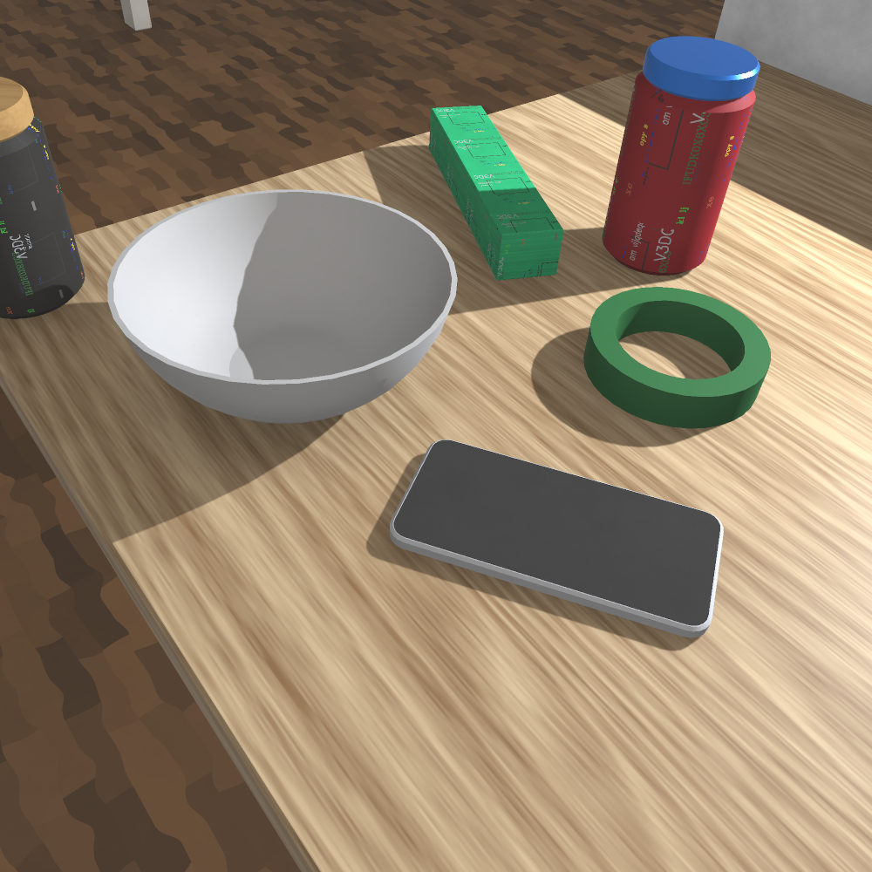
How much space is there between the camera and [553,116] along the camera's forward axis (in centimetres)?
77.4

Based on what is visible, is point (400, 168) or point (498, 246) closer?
point (498, 246)

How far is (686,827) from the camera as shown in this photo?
317mm

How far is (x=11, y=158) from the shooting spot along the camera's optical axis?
17.86 inches

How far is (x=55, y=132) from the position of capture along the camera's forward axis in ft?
7.173

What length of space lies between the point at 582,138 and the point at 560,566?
484 millimetres

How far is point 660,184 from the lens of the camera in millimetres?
540

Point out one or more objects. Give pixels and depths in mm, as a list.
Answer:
- jar [678,153]: 522 mm
- box [494,194]: 587 mm

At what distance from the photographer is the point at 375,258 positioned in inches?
20.41

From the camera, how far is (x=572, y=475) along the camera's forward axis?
1.425 ft

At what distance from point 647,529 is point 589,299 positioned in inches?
8.12

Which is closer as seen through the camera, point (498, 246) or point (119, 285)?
point (119, 285)

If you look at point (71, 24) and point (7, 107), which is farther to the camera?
point (71, 24)

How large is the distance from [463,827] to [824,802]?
0.463 ft

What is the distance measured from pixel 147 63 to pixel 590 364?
2507 millimetres

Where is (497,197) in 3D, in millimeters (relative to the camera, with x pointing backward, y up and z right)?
(-585, 166, 43)

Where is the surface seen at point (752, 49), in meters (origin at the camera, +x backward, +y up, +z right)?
(-0.904, 0.416, 0.341)

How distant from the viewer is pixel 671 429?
1.561 feet
